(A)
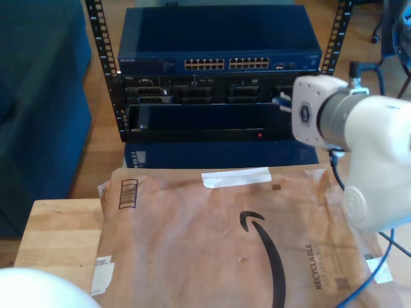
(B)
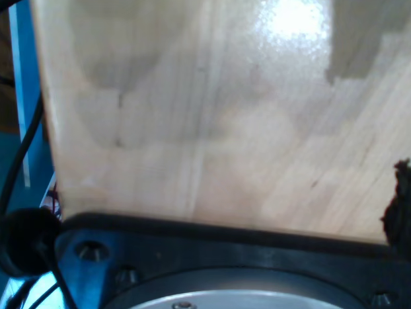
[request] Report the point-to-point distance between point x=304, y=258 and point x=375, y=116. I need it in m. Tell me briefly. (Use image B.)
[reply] Roughly 0.061 meters.
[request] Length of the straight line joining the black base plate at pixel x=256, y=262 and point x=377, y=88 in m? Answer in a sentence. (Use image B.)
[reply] That's roughly 0.074 meters.
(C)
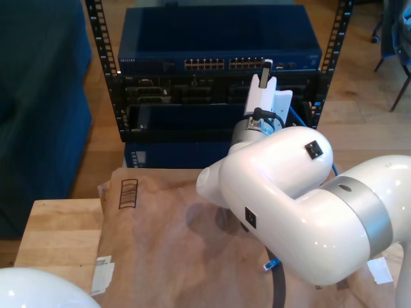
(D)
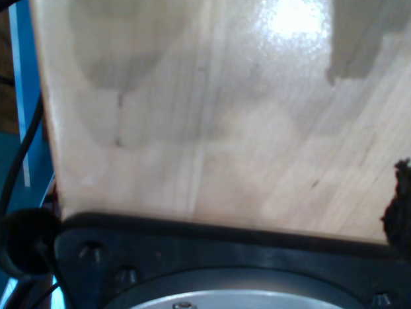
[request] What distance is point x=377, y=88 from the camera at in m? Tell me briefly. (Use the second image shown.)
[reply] Somewhere near 0.108 meters.
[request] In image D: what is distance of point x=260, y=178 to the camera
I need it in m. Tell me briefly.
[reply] About 0.130 meters from the camera.
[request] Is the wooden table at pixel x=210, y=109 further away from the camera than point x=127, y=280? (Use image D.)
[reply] Nope
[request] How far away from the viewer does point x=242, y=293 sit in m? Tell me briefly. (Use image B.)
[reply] Estimated at 0.135 meters.
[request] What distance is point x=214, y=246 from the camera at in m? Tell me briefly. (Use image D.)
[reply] 0.144 meters from the camera.
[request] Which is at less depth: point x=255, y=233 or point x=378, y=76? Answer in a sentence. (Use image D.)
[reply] That would be point x=378, y=76.
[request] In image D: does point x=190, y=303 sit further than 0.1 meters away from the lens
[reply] Yep
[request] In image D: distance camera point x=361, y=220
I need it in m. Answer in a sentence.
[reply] That's 0.143 meters.
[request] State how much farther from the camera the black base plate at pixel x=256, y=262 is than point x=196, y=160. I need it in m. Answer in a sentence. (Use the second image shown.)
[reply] The black base plate at pixel x=256, y=262 is farther by 0.022 meters.
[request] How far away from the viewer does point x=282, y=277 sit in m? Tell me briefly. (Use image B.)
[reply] Around 0.137 meters.
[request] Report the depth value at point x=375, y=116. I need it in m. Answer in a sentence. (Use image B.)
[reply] It's 0.114 meters away.
